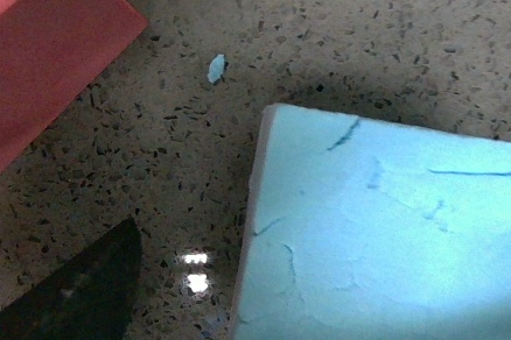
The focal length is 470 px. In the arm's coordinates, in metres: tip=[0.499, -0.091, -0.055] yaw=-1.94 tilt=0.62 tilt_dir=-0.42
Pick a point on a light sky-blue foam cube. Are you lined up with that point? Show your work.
Light sky-blue foam cube: pixel (406, 276)
Where the gripper would land if lowered vertically: (335, 238)
Offset right in the picture ≈ 0.008 m
Offset up in the picture ≈ -0.004 m
Picture right, in the arm's axes = (cos(yaw), sin(yaw)) = (cos(-1.94), sin(-1.94)) = (-0.361, -0.933)
Picture up, in the arm's axes = (-sin(yaw), cos(yaw)) = (0.933, -0.361)
Move = offset right · picture right + offset up · picture up = 0.008 · (-0.361, -0.933) + (-0.004) · (0.933, -0.361) = (-0.007, -0.006) m
Goal = tip + move = (0.499, -0.091) + (-0.007, -0.006) = (0.492, -0.097) m
Length of the move = √((-0.007)² + (-0.006)²) = 0.009 m
Lined up (within 0.02 m)? 0.009 < 0.02, so yes
